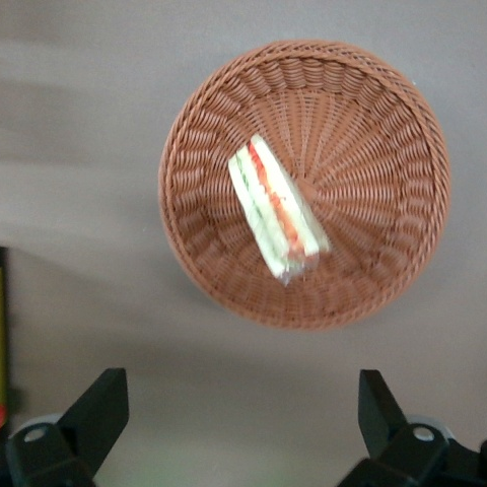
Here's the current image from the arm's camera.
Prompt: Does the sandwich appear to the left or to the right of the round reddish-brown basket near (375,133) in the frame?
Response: left

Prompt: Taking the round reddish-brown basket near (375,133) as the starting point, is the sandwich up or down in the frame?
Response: down

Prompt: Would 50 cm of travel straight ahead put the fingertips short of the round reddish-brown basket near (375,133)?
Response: no

